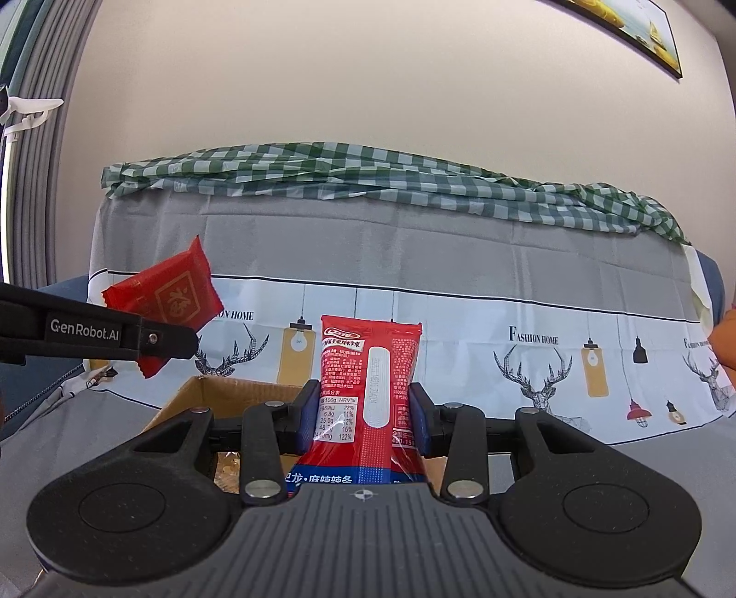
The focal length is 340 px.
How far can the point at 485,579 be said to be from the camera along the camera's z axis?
35 mm

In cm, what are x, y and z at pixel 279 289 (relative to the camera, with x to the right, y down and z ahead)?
(-16.2, -3.6, 65.0)

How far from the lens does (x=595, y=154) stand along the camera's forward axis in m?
0.80

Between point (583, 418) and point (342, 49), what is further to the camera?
point (342, 49)

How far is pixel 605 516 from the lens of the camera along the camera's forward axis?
0.04 meters

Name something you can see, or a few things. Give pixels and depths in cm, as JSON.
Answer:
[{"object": "box", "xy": [229, 391], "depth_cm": 38.6}, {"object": "green checked cloth", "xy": [368, 175], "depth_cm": 66.0}, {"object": "long red snack bag", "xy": [370, 391], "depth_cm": 13.3}]

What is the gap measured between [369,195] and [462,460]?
0.64m

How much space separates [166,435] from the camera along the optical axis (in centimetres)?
7.5

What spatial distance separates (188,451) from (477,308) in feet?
2.11

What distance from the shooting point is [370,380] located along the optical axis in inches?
5.41

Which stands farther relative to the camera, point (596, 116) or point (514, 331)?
point (596, 116)

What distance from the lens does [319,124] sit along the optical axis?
78.2 centimetres

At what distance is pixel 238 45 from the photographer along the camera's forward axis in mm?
716

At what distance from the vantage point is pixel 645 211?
2.339ft

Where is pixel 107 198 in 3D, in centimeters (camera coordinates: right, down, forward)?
(-57.7, -24.6, 59.2)

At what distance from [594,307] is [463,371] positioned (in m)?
0.37

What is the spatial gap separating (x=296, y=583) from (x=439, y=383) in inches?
23.75

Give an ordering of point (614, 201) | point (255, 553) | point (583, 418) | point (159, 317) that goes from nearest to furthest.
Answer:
1. point (255, 553)
2. point (159, 317)
3. point (583, 418)
4. point (614, 201)
